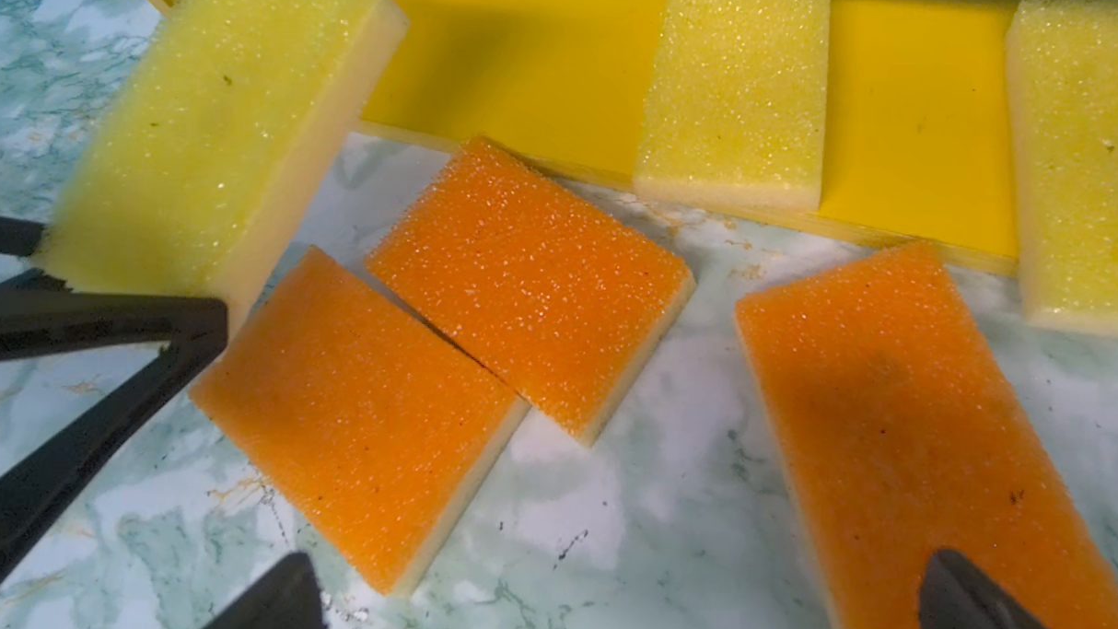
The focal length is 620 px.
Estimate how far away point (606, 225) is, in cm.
23.7
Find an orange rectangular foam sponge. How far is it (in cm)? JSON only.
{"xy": [915, 463], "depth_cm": 17.9}
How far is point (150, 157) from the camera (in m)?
0.187
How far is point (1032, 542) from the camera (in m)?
0.164
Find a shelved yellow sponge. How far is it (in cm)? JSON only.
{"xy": [738, 87], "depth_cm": 24.1}
